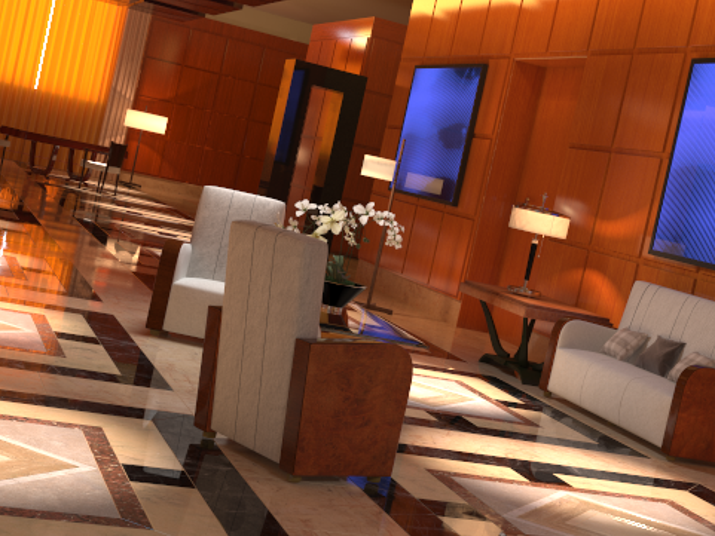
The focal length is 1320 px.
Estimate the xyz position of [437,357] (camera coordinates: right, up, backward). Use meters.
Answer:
(0.62, -0.68, -10.12)

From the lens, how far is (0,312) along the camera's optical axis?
794 cm

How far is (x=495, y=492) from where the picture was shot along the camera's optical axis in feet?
19.1

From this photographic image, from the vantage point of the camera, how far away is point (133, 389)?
21.2 ft

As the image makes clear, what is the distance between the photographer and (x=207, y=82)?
28.1m

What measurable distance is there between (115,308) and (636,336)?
3.53 meters

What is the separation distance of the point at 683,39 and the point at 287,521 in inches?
242

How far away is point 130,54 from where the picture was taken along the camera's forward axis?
1080 inches

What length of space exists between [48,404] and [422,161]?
874cm

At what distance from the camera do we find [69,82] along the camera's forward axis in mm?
27197

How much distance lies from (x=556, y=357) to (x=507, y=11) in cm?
489

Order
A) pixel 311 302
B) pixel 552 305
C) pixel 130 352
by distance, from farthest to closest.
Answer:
pixel 552 305
pixel 130 352
pixel 311 302

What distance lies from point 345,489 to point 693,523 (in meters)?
1.76

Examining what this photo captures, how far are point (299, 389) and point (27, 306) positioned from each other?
370 centimetres

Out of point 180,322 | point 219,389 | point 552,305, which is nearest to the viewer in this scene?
point 219,389

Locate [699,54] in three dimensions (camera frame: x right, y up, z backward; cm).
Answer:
(247, 155, -934)

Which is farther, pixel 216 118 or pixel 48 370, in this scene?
pixel 216 118

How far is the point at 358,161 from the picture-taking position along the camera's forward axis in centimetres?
1928

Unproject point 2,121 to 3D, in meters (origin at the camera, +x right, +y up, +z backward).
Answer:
(-7.06, 2.95, -27.00)

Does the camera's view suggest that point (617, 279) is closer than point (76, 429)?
No

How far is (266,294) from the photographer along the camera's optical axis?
534cm

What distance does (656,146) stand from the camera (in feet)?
31.8

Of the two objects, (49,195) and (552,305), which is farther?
(49,195)
